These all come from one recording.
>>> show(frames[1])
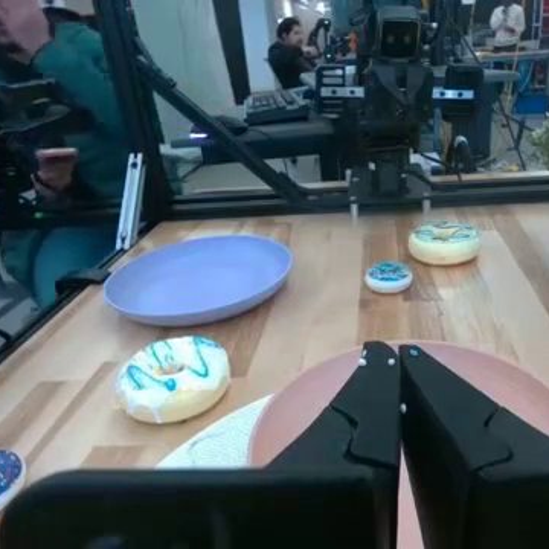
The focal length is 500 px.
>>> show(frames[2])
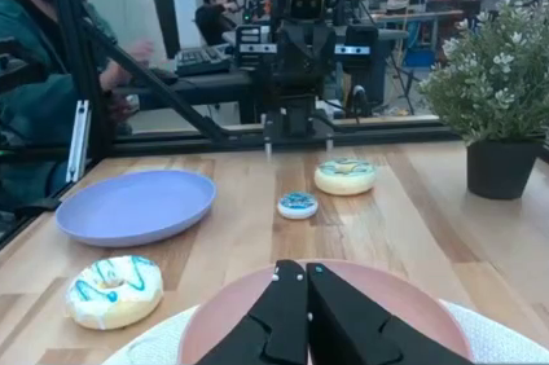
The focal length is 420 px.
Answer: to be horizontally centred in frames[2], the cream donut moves right.
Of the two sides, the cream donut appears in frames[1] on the left.
